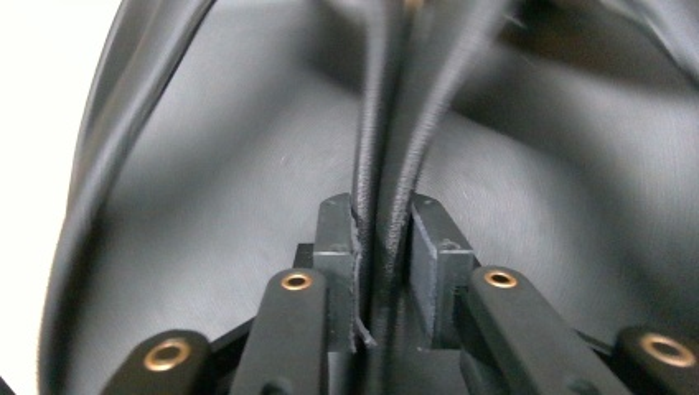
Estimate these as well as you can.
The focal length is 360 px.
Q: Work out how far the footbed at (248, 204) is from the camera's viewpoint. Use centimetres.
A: Depth: 14.8 centimetres.
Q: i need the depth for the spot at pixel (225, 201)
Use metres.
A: Maybe 0.151 metres.
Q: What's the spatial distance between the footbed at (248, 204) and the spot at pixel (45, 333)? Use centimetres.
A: 9.8 centimetres or so.
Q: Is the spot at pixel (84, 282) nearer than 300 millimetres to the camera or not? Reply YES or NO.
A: YES
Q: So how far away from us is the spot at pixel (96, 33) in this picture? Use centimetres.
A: The spot at pixel (96, 33) sits about 18.6 centimetres away.
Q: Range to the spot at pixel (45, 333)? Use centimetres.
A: It's about 14.5 centimetres away.
